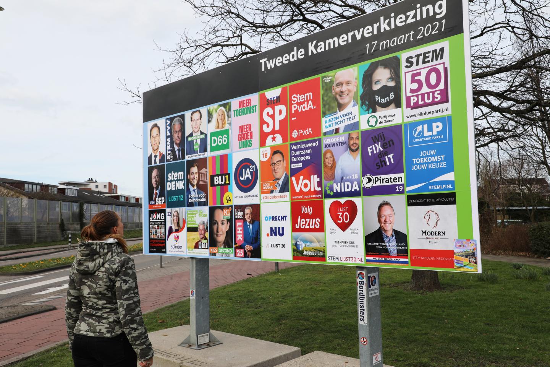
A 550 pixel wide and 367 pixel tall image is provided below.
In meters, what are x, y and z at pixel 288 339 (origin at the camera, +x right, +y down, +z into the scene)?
(0.19, 2.22, 6.21)

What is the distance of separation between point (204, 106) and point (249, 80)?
2.75 feet

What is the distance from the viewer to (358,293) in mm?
3934

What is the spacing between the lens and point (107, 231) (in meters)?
3.15

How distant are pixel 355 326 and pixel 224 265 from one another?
10.5 m

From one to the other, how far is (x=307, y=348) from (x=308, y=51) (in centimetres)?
375

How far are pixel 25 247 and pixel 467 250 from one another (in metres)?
36.4

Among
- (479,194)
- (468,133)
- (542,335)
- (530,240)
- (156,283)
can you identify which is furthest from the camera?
(479,194)

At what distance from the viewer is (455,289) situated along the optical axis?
924 cm

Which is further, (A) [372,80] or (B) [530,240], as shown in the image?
(B) [530,240]

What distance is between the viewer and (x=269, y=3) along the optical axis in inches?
371

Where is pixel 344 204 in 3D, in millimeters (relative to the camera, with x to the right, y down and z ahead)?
(627, 191, 3920)

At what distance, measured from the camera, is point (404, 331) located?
6.25 metres

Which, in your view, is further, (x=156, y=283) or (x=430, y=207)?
(x=156, y=283)

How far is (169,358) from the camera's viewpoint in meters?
5.07

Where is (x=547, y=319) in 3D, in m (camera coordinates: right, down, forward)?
(4.15, 2.06, 6.64)

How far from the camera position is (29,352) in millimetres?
6336

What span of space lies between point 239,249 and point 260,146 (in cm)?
123

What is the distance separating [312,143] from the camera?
424 cm

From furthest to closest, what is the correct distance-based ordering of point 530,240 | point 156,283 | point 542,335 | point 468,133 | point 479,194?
point 479,194 → point 530,240 → point 156,283 → point 542,335 → point 468,133

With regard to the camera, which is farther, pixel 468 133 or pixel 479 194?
pixel 479 194

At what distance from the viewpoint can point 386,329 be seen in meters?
6.38

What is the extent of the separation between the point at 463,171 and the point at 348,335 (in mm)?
3801
